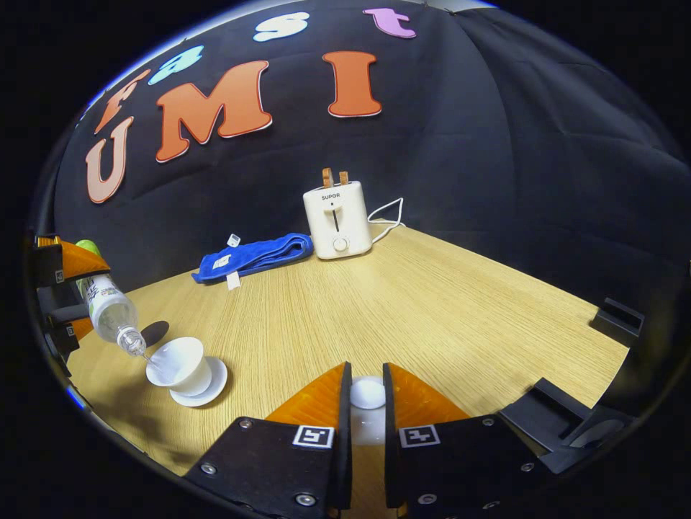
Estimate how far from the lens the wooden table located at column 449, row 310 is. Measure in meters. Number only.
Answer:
0.262
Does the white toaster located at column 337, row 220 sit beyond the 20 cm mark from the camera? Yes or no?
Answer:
yes
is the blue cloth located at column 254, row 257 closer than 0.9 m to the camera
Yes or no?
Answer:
yes
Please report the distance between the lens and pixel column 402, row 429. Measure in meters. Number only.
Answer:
0.064
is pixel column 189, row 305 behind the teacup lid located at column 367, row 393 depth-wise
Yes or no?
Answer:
yes
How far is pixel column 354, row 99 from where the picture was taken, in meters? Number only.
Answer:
0.586
